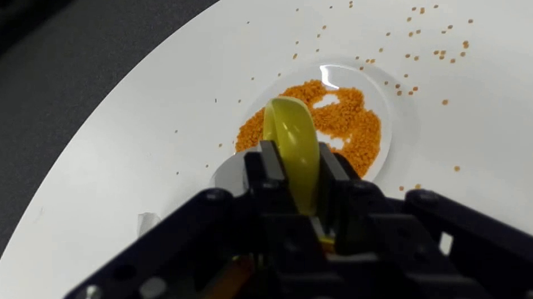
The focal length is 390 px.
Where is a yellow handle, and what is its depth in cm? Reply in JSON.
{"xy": [289, 128], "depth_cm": 15.6}
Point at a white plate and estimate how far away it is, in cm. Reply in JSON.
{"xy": [339, 75], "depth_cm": 44.7}
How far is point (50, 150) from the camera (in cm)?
249.0
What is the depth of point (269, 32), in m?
0.570
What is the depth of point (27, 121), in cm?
293.4
